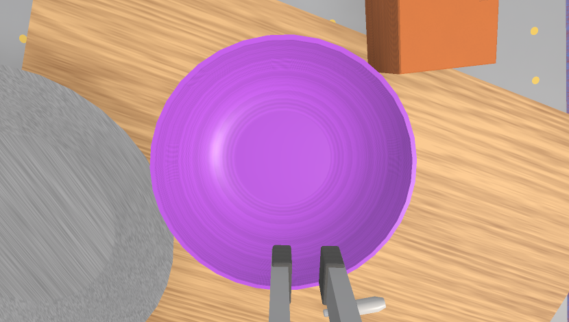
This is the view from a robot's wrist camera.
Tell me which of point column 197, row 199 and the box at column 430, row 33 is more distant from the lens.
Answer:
point column 197, row 199
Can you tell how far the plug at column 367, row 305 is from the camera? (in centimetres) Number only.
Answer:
31
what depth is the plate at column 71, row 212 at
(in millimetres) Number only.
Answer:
289
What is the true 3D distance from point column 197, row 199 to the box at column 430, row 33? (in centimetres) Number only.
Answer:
19
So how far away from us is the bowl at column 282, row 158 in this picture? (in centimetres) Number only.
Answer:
28
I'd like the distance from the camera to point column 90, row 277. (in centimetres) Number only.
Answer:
30
